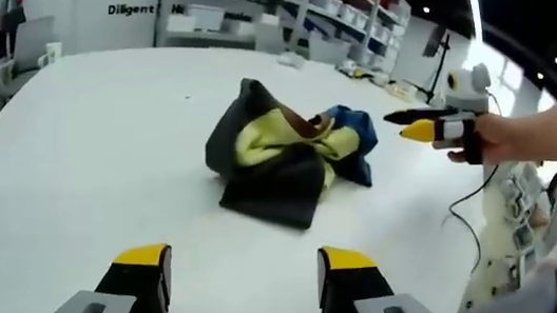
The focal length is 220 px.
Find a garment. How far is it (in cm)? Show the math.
Position in the image: (277, 159)
Edges: (272, 221), (302, 118)
Size in the image = √((302 − 272)² + (221 − 118)²) = 107 px
Physical size ≈ 12.3 cm
Distance = focal length × physical size / size in the image = 220 × 12.3 / 107 = 25.3 cm
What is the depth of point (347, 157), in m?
0.30
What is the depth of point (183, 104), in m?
0.42
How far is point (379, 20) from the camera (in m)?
3.33
